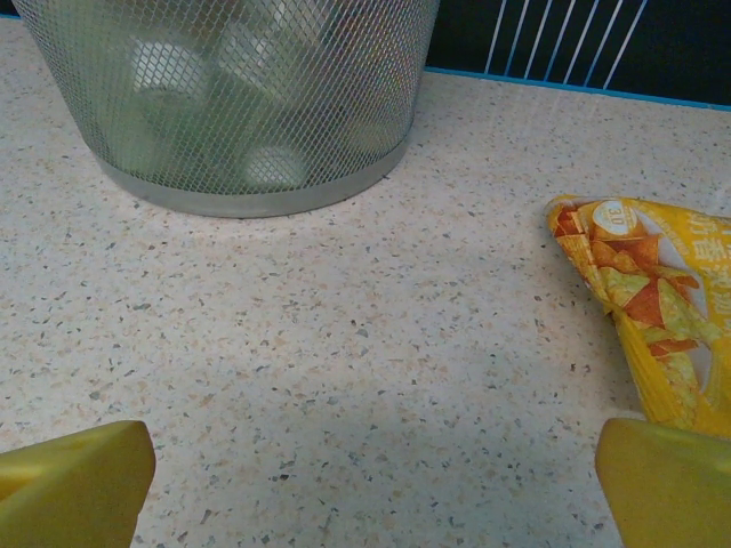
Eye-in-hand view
Prompt: What's the distance to the bin near [229, 127] from the camera position?
Response: 19.7 cm.

Prompt: From the bin near [229, 127], how far is the spot at pixel [97, 359]?
Response: 11.3 cm.

Prompt: How far is the spot at pixel [700, 268] from the spot at pixel [246, 287]?
Response: 21.5 cm.

